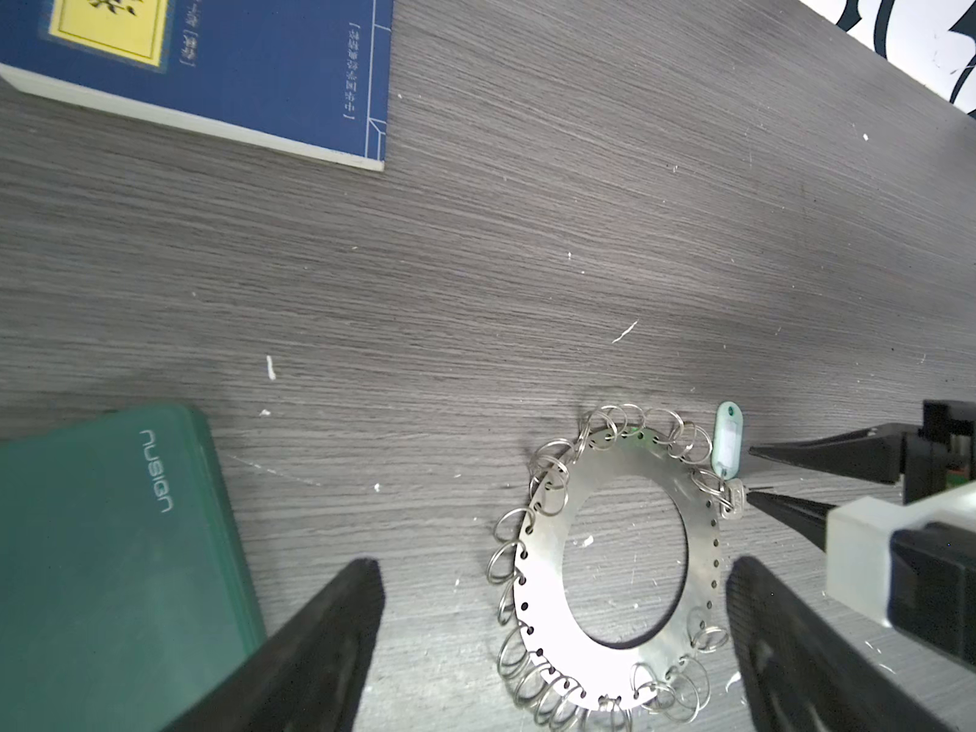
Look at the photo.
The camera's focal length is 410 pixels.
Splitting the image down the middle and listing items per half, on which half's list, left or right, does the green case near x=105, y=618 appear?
left
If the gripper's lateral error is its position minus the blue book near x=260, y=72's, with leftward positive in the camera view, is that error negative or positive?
negative
